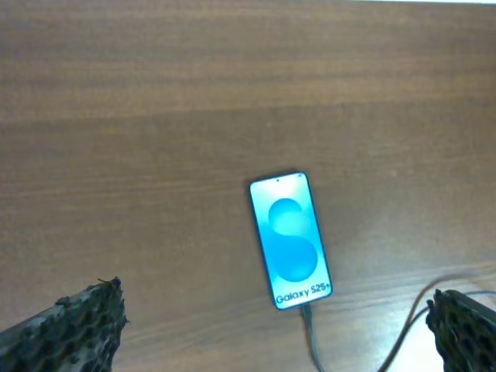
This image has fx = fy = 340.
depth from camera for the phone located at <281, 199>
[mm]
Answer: Depth: 412mm.
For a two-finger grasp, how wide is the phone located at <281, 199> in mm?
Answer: I'd put it at 73mm.
